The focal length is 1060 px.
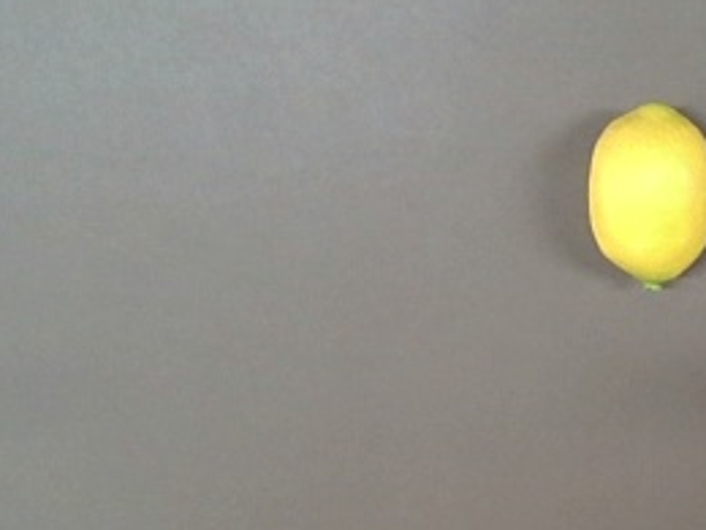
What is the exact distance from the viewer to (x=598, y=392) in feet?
1.849

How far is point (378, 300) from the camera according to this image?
58.0cm

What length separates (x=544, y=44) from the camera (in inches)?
21.28

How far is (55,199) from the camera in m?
0.609

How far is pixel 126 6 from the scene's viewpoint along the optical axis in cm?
58.3

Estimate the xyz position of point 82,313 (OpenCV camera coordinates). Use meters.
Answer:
(-0.146, 0.028, 0.617)

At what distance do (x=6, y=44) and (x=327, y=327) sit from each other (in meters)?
0.222

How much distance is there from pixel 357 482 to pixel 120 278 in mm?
172

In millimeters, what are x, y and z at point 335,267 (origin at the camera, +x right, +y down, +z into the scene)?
(-7, 2, 583)

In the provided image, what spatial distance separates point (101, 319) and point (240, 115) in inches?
5.48

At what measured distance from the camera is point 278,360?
59.8 cm

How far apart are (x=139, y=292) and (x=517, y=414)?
218mm

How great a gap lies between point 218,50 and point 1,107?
0.123 metres

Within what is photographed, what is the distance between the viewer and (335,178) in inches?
22.62

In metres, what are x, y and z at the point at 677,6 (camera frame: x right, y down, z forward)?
(0.164, -0.131, 0.523)

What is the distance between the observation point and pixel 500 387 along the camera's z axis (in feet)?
1.885

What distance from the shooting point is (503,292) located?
22.27 inches
